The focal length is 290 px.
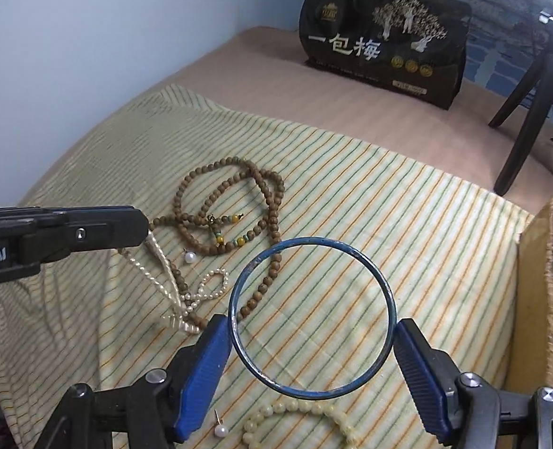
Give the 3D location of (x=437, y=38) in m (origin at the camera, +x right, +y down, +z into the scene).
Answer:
(0.183, -0.229, 0.256)

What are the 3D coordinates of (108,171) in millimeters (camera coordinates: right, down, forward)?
(-212, -69, 318)

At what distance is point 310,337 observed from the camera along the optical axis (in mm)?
173

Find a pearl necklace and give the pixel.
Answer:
(172, 293)

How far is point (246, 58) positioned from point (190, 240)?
1.281 ft

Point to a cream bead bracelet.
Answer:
[301,442]

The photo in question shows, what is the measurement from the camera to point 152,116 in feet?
1.222

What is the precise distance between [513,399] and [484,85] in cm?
54.1

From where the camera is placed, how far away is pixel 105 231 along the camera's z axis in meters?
0.113

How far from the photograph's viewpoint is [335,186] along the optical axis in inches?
9.66

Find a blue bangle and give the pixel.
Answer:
[312,317]

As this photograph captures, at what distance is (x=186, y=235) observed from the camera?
9.14 inches

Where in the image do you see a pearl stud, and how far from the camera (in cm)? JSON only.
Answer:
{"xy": [220, 428], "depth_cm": 14.2}

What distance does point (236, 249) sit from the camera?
0.728 ft

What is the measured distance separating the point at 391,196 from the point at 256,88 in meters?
0.260

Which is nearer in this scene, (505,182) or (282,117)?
(505,182)

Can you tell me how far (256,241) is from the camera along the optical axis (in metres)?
0.224

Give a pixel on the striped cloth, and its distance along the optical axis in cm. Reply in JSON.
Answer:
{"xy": [426, 246], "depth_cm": 19.8}

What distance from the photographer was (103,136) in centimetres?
37.0

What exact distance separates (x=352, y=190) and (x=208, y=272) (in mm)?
135

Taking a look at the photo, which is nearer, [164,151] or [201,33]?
[164,151]

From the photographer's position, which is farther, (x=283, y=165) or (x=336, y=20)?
(x=336, y=20)
